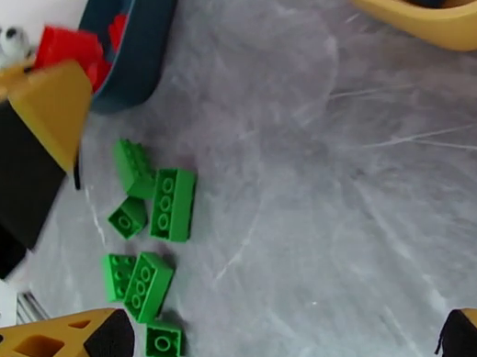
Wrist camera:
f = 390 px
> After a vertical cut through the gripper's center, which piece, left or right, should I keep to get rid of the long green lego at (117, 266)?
right
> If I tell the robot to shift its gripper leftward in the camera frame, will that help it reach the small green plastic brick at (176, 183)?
yes
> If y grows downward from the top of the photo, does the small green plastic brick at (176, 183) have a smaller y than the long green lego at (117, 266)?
yes
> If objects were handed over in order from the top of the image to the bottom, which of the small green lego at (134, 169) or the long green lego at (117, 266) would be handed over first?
the small green lego
